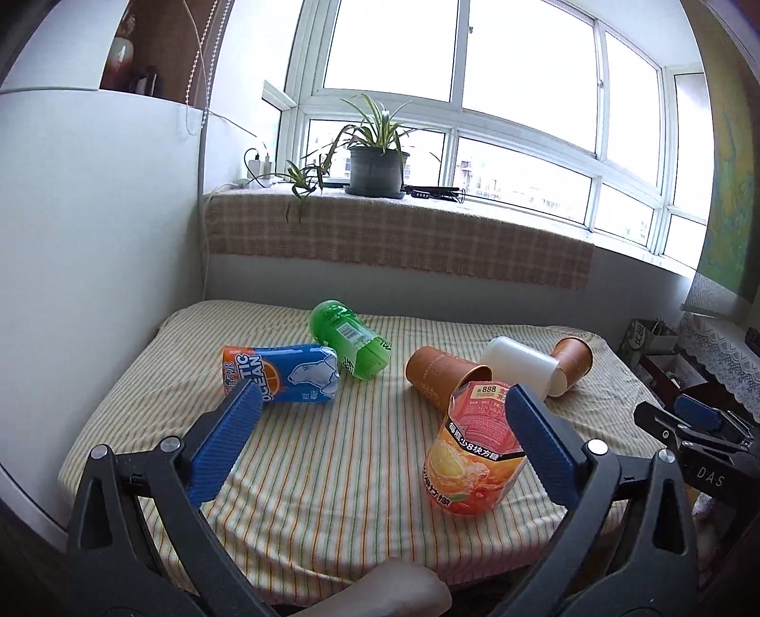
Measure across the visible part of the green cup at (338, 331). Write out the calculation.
True size ≈ 12.5 cm
Edges: (312, 309), (383, 369)
Size in pixels = √((383 − 312)² + (369 − 309)²) = 93 px
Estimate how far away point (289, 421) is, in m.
0.275
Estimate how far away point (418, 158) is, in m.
1.224
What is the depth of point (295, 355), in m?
0.285
